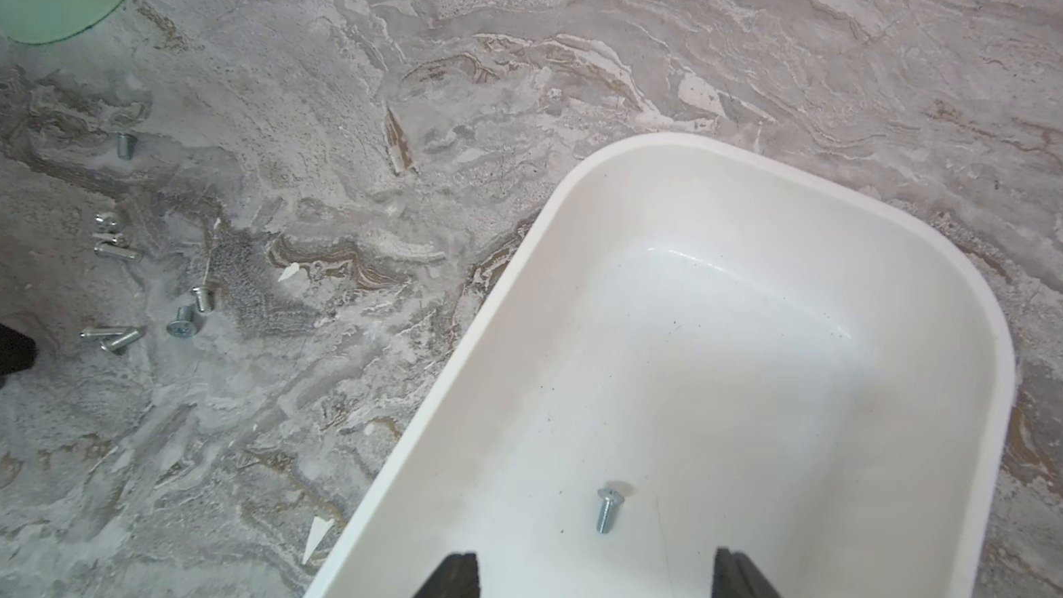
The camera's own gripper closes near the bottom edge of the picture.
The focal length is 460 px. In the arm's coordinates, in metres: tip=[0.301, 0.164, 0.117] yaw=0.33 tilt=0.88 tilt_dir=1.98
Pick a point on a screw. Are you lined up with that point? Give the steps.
Screw: pixel (613, 499)
Going straight down, the gripper lands at: (624, 554)
Error right in the picture ≈ -0.004 m
Error up in the picture ≈ 0.020 m
Picture right, in the arm's axes = (cos(yaw), sin(yaw)) = (cos(0.33), sin(0.33)) = (0.946, 0.324)
Picture up, in the arm's axes = (-sin(yaw), cos(yaw)) = (-0.324, 0.946)
Move = error right × picture right + error up × picture up = -0.004 × (0.946, 0.324) + 0.020 × (-0.324, 0.946) = (-0.010, 0.018) m
Goal = tip + move = (0.301, 0.164) + (-0.010, 0.018) = (0.291, 0.182) m
Distance to move = √((-0.010)² + 0.018²) = 0.021 m
Lined up (within 0.02 m)? 0.021 ≥ 0.02, so no
